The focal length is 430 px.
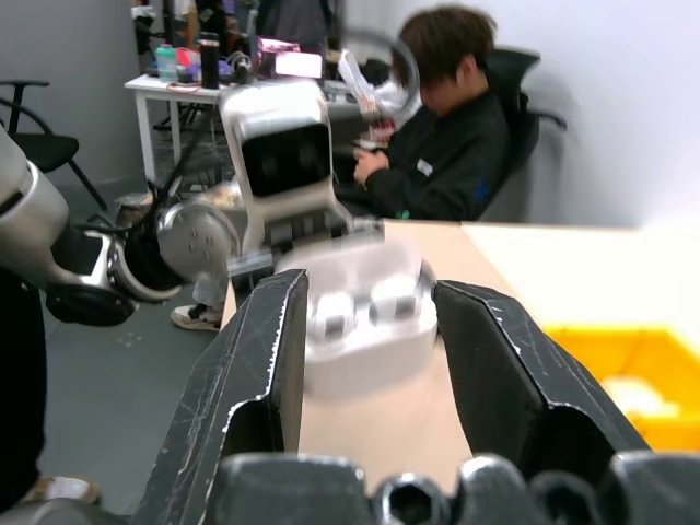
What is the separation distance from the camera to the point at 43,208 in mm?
293

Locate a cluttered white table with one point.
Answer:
(181, 88)

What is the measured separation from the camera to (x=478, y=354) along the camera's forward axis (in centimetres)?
7.7

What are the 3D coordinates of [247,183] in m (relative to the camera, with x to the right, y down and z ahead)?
(-0.042, -0.034, 0.188)

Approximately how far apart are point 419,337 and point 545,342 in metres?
0.07

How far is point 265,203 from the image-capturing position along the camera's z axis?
0.646ft

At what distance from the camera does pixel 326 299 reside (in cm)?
13.5

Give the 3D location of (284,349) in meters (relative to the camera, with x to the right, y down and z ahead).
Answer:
(-0.009, 0.013, 0.065)

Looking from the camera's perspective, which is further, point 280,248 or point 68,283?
point 68,283

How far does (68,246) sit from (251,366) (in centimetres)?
32.5

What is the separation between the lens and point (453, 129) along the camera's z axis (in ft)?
3.36

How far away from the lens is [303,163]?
7.58 inches

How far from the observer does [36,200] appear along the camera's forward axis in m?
0.29

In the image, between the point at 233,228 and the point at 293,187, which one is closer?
the point at 293,187

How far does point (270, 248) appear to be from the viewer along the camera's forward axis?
0.676 feet

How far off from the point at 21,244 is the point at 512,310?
0.33m

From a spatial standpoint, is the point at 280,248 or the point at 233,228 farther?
the point at 233,228

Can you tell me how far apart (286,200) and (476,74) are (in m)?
0.97
